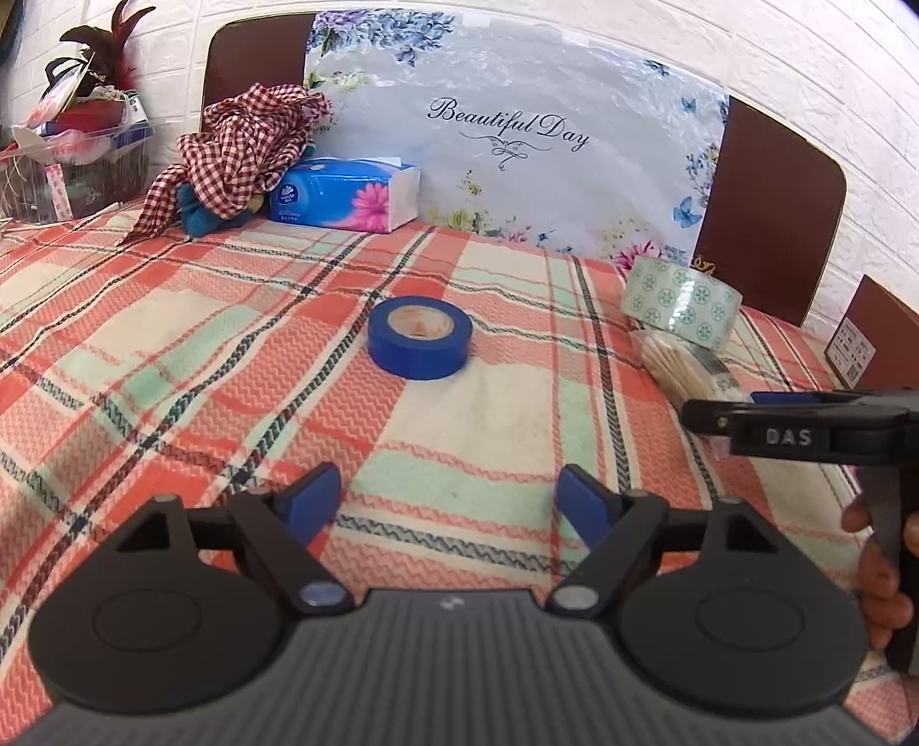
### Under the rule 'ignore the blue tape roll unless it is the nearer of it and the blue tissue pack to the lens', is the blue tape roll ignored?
no

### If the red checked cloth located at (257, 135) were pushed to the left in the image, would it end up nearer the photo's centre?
no

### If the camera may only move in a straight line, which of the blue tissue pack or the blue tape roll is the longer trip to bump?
the blue tissue pack

